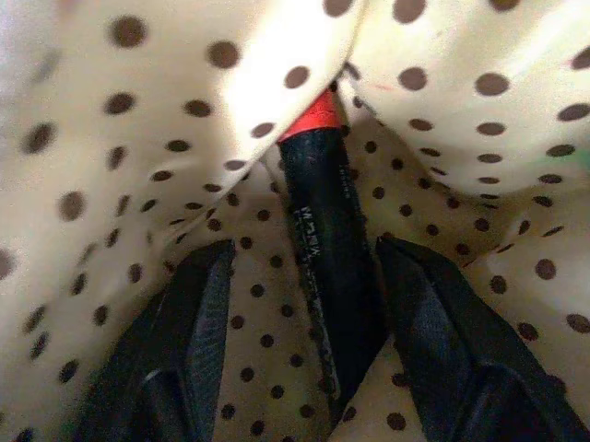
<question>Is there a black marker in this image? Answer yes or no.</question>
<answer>yes</answer>
